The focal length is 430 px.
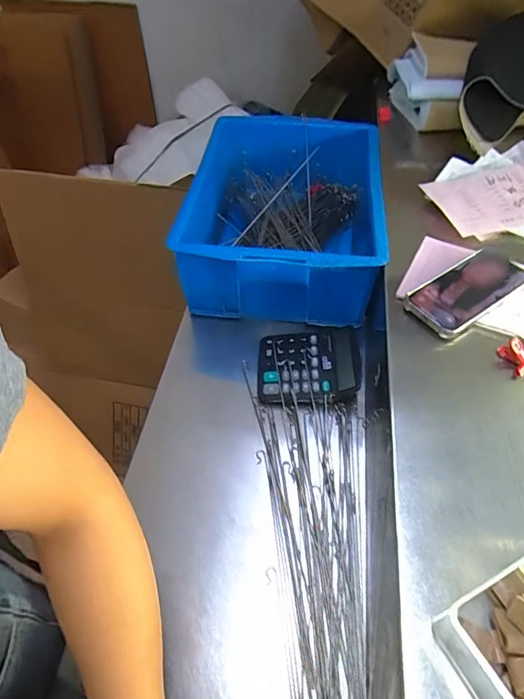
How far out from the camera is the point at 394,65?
2.807 ft

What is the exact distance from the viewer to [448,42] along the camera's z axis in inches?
36.91

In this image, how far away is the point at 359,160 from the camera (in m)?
0.861

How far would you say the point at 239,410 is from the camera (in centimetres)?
60.7

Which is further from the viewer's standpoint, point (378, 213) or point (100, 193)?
point (100, 193)

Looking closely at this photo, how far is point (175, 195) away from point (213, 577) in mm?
759

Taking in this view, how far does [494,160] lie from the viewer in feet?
2.294

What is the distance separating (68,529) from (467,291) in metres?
0.476

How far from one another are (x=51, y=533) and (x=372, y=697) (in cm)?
34.3

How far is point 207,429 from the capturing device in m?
0.592

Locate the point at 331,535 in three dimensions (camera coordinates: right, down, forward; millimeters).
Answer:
(80, 214, 496)

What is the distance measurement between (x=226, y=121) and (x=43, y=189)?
0.473 m

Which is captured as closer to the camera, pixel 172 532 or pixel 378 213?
pixel 172 532

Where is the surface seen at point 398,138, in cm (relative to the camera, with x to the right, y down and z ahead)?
(27.0, -42.0, 85.3)

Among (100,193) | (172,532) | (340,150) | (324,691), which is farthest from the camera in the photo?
(100,193)

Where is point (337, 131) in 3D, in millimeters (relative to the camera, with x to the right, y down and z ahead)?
(147, -425, 839)

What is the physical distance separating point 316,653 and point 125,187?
2.924 ft

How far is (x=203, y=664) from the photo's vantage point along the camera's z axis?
0.421 m

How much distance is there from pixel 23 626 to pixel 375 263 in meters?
0.558

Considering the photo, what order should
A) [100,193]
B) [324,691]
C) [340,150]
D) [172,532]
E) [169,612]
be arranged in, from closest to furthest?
[324,691], [169,612], [172,532], [340,150], [100,193]

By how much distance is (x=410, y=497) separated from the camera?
0.382 metres

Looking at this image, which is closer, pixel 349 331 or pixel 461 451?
pixel 461 451

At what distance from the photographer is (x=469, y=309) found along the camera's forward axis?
0.492m
